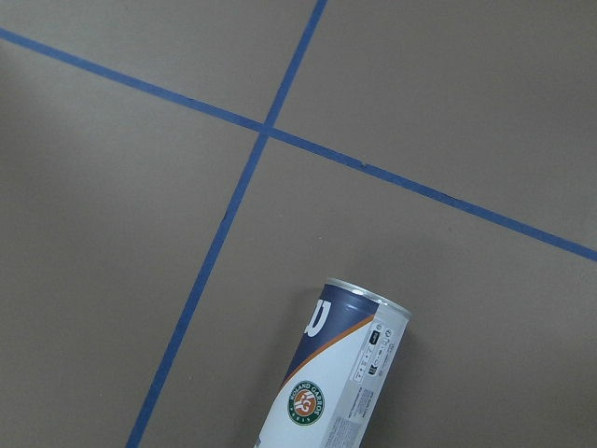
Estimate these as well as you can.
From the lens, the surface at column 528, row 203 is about 43.0 centimeters away.
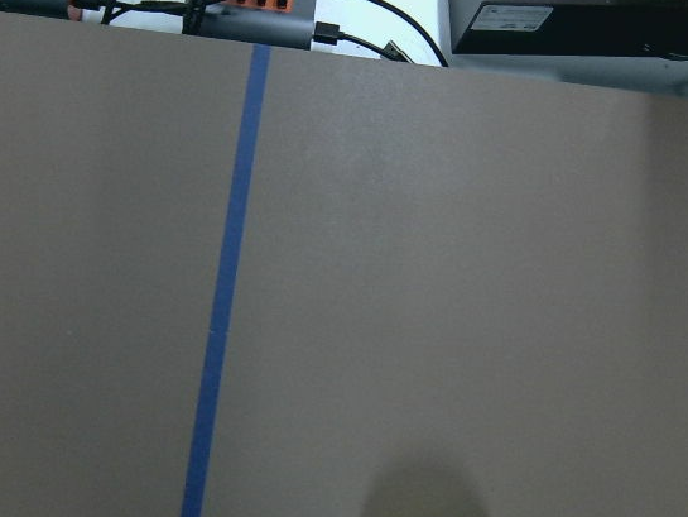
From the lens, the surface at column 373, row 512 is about 26.4 centimeters away.
